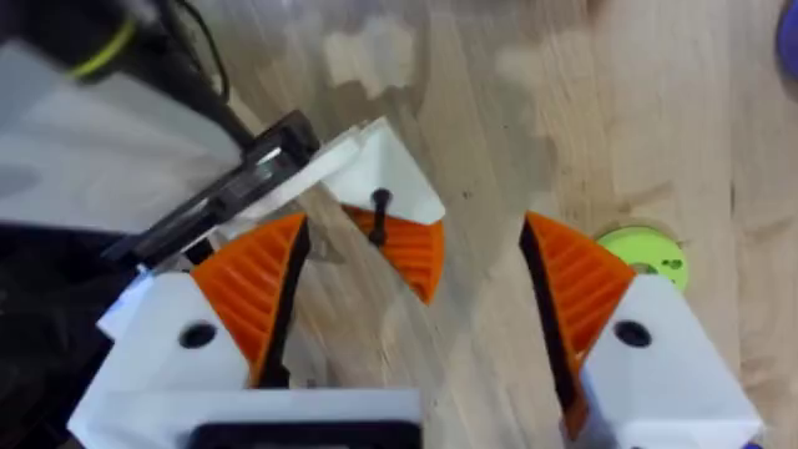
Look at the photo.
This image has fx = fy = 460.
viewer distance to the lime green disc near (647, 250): 38.5 cm
